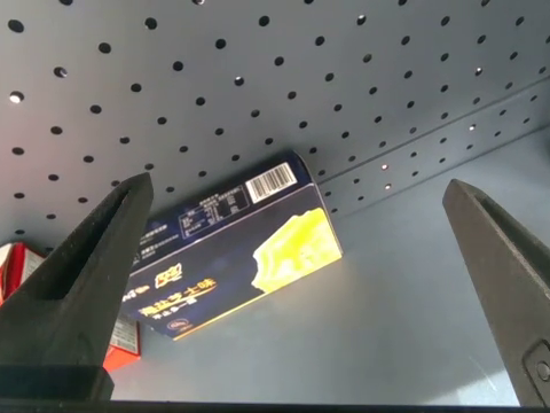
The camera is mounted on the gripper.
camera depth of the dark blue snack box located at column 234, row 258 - 26 cm
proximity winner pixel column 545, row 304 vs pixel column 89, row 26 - pixel column 545, row 304
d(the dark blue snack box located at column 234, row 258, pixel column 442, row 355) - 16 cm
